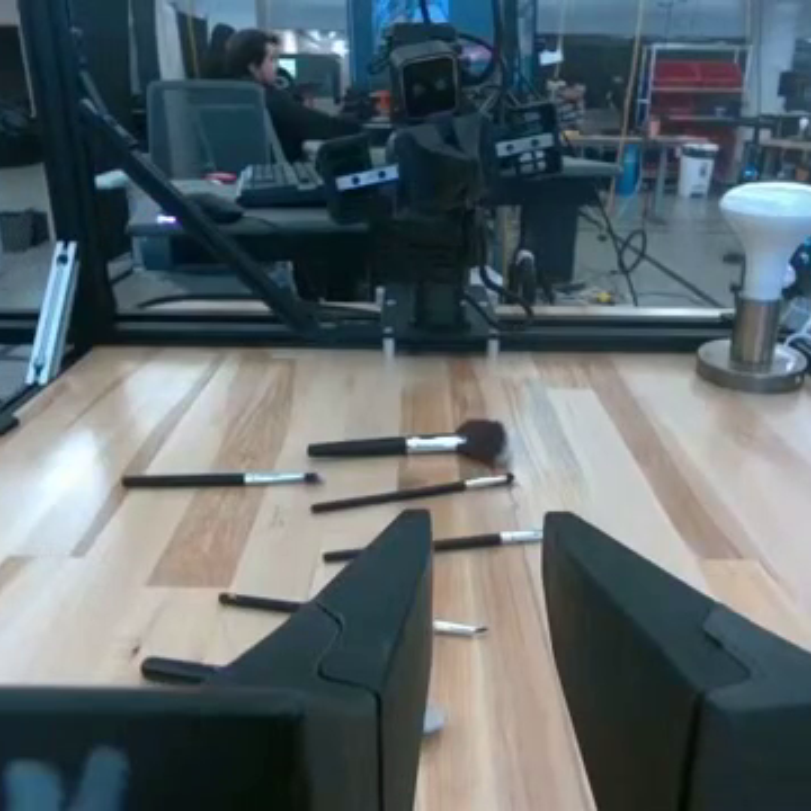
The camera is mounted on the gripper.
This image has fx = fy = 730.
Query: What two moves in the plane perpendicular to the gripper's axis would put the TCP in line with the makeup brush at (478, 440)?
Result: right 33 millimeters and down 155 millimeters
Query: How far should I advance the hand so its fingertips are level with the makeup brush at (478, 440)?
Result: 402 millimeters
